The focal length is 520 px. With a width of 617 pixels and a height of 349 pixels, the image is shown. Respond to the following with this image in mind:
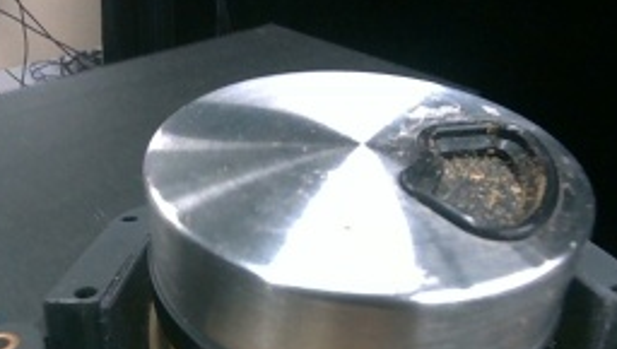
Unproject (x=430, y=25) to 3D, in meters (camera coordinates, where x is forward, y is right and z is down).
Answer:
(1.003, 0.227, -0.280)

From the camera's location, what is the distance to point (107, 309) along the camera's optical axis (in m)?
0.065

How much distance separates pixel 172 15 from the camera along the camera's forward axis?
4.653ft

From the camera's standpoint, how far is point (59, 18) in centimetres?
161.0

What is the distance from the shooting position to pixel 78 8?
5.414ft

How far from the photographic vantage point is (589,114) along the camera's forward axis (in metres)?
0.836

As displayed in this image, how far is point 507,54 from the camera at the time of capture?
91.2cm

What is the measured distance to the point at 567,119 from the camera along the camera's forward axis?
863 millimetres

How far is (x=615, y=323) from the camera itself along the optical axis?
6.8 cm

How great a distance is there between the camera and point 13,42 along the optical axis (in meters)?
1.520
